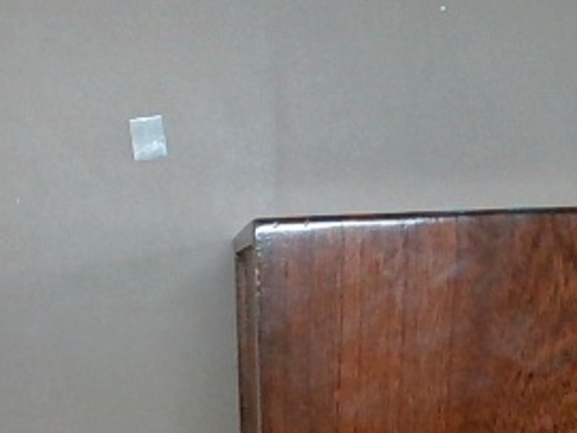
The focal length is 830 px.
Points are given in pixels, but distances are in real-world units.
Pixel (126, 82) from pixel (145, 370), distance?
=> ~0.209 m
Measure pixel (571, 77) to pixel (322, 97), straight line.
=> Roughly 0.179 m in a straight line.
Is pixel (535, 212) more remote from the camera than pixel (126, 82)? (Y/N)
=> N
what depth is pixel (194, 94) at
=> Close to 0.612 m.
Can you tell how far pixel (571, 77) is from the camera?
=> Roughly 0.648 m from the viewpoint.
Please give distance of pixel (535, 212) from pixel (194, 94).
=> 0.283 m
